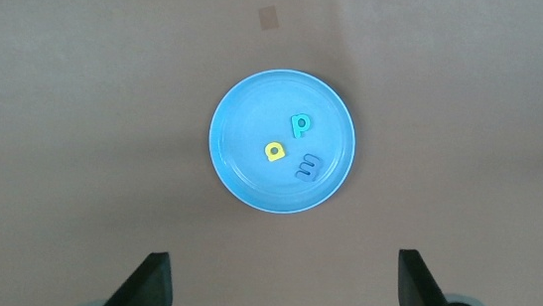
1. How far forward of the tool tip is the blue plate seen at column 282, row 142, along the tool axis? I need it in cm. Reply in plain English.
The fingertips would come level with the blue plate seen at column 282, row 142 after a forward move of 37.6 centimetres.
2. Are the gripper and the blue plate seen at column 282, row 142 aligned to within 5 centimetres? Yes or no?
yes
